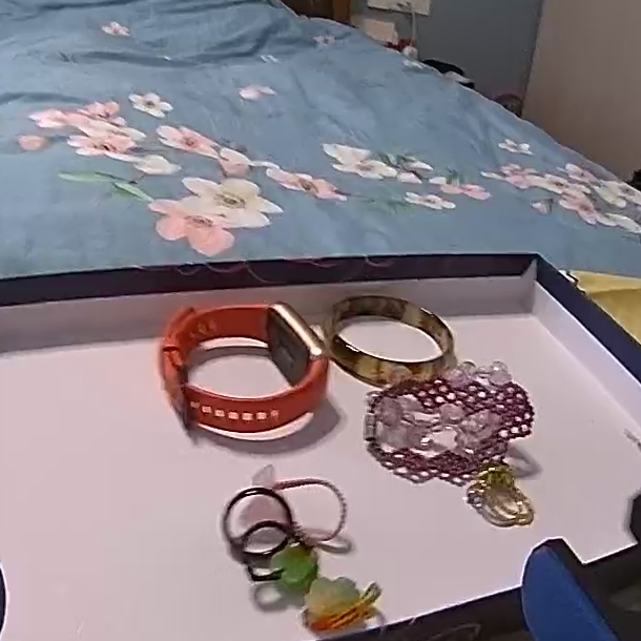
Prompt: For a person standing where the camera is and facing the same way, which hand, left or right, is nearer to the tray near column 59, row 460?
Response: Left

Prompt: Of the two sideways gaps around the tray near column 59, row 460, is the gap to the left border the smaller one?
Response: Yes

